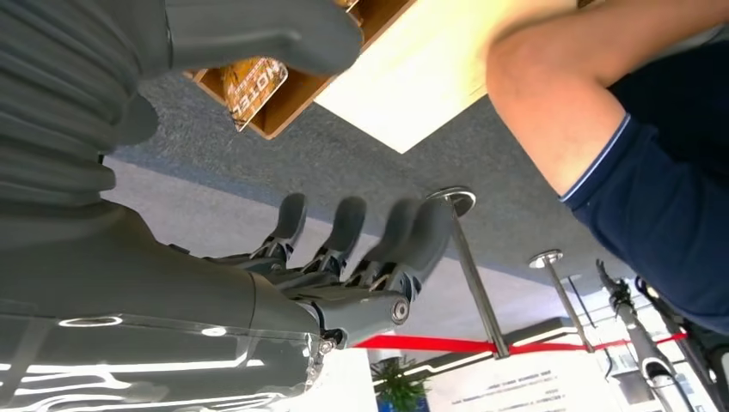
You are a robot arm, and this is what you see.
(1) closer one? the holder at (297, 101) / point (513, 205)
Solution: Measured from the camera, the closer of the holder at (297, 101) and point (513, 205) is the holder at (297, 101).
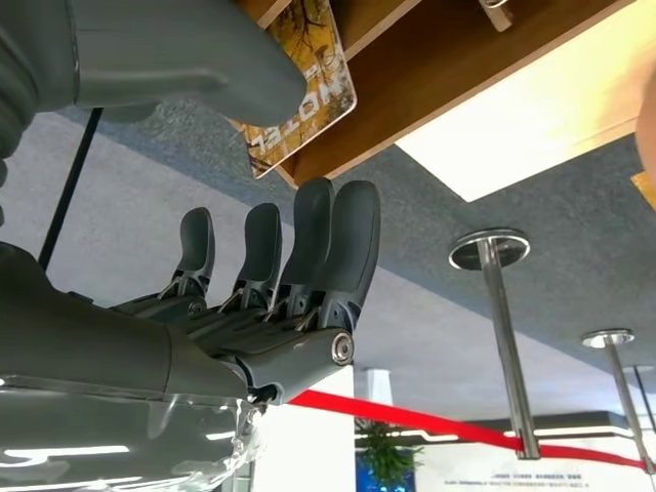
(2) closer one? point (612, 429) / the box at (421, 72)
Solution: Measured from the camera, the closer of point (612, 429) and the box at (421, 72) is the box at (421, 72).
